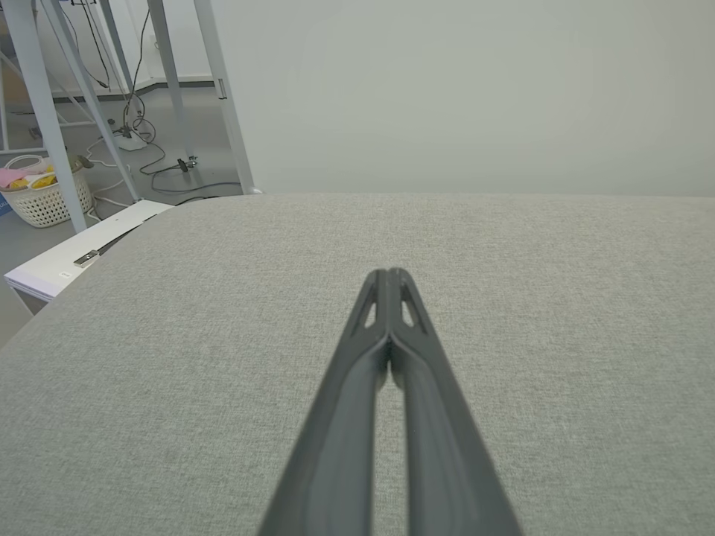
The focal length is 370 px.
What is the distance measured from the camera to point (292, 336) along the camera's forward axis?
272 mm

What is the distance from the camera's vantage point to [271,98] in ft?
2.112

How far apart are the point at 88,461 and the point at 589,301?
35.3cm

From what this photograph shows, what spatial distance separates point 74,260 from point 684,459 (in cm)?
92.0

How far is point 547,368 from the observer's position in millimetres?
233

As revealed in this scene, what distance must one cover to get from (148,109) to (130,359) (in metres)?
2.732

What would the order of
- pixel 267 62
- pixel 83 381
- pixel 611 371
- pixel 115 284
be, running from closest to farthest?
pixel 611 371
pixel 83 381
pixel 115 284
pixel 267 62

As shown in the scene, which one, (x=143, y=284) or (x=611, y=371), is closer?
(x=611, y=371)

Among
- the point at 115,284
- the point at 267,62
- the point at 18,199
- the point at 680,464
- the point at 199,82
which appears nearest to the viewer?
the point at 680,464

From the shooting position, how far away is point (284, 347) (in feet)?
0.869

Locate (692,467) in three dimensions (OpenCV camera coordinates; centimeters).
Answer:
(18.0, 10.8, 18.1)

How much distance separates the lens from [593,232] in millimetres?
351

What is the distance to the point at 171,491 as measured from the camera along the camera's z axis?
0.653 ft

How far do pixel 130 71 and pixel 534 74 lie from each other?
2.782 meters

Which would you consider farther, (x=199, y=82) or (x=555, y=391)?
(x=199, y=82)

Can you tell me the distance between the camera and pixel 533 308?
27.2 cm

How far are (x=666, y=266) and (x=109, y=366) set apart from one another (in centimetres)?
45.7

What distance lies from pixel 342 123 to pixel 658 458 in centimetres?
61.9

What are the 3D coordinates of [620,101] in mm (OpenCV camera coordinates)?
(422, -267, 543)

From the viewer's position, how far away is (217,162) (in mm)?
1601

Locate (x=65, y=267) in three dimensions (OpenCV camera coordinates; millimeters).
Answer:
(-561, -1, 709)

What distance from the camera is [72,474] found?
0.208m

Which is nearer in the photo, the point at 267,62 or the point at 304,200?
the point at 304,200
